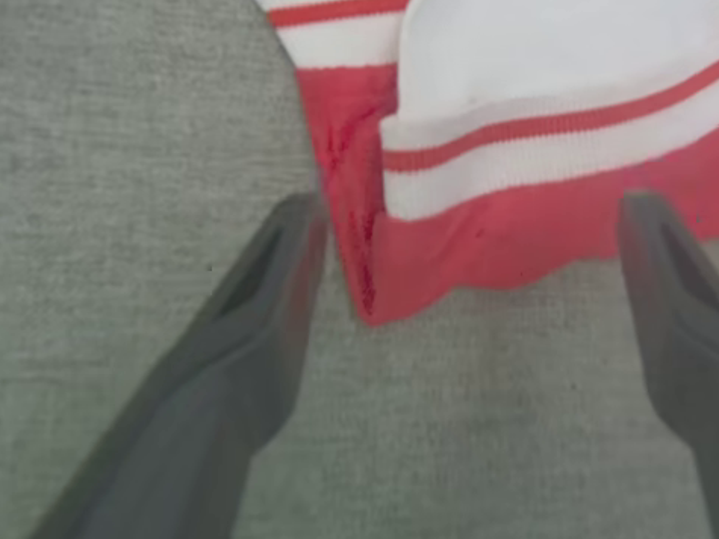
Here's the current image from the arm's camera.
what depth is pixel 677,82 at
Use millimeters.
It's roughly 137 millimeters from the lens.
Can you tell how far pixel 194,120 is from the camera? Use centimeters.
13.7 centimeters.
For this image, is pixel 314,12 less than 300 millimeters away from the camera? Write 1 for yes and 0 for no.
1
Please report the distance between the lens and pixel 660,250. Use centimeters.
The depth is 8.6 centimeters.
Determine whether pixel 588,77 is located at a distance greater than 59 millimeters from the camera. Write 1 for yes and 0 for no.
1
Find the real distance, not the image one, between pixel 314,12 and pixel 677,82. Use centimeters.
Somewhere around 7.3 centimeters.
